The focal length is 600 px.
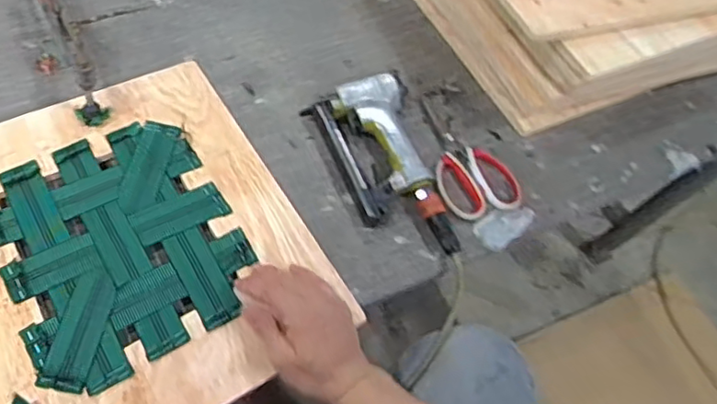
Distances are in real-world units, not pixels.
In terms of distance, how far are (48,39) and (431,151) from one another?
552mm

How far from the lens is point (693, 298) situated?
1420 millimetres

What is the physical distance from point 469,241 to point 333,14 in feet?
1.324

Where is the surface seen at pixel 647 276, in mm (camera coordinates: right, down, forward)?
(585, 152, 1425)

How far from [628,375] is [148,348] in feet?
3.434

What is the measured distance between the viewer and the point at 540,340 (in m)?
1.346

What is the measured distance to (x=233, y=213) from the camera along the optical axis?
0.694 m

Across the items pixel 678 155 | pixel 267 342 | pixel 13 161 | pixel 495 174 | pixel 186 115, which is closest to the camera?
pixel 267 342

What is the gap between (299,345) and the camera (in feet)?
1.896

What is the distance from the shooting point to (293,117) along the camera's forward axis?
2.636 feet

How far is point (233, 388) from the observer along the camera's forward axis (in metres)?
0.597

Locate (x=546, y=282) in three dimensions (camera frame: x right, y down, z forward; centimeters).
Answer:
(37.8, 16.7, 138.8)

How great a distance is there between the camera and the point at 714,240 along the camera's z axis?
1.500m

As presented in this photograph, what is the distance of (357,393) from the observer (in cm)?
57.7

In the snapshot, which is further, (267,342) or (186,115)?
(186,115)

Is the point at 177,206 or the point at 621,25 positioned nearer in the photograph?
the point at 177,206

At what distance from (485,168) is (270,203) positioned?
0.946 ft

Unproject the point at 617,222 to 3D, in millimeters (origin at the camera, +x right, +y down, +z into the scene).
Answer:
(532, 39, 1432)

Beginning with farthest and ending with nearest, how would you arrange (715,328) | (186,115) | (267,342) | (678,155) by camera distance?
1. (715,328)
2. (678,155)
3. (186,115)
4. (267,342)

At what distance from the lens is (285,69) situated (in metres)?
0.837

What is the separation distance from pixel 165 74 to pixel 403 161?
0.336m

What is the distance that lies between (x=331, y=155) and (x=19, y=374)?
0.438 metres

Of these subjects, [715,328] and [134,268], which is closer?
[134,268]
